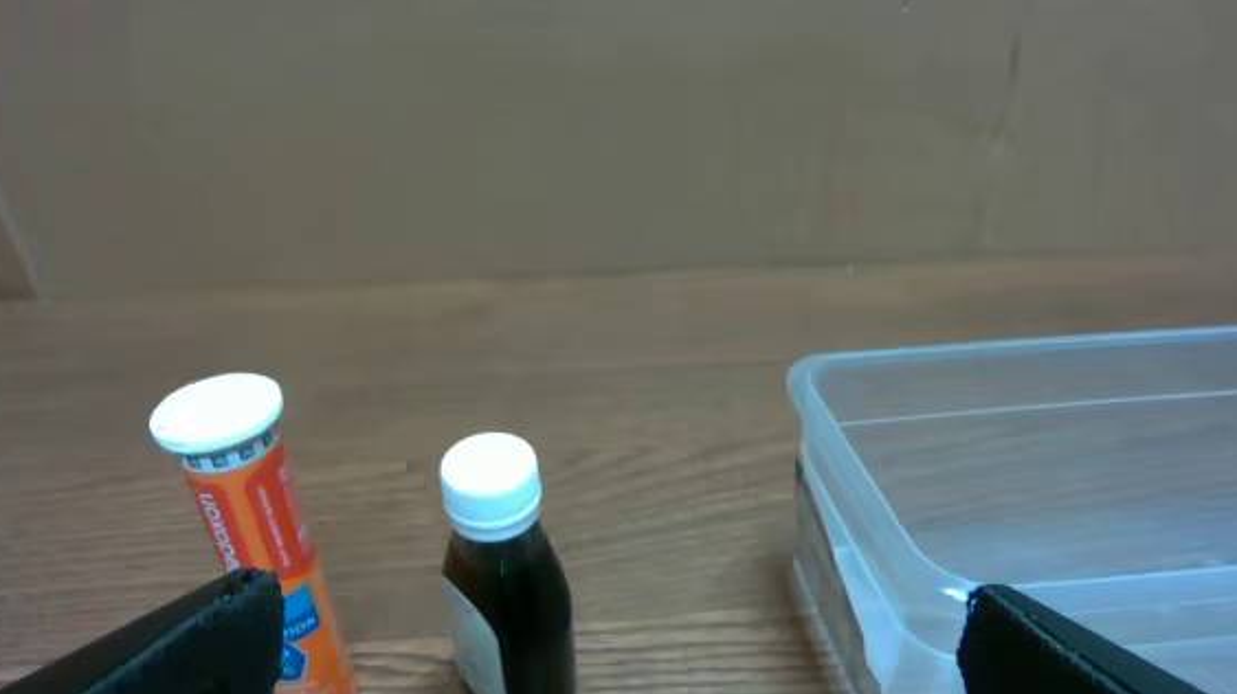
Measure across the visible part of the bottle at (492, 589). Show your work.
Physical size: about 3.9 cm
Edge pixels: (448, 597), (563, 579)
Apparent size = sqrt((563 - 448)^2 + (597 - 579)^2) = 116 px
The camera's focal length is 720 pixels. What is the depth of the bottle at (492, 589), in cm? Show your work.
Distance = focal length * physical size / apparent size = 720 * 3.9 / 116 = 24.2 cm
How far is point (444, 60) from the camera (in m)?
0.528
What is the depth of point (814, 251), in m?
0.630
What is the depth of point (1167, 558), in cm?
32.2
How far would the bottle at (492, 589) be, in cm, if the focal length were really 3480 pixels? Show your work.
Distance = focal length * physical size / apparent size = 3480 * 3.9 / 116 = 117.0 cm
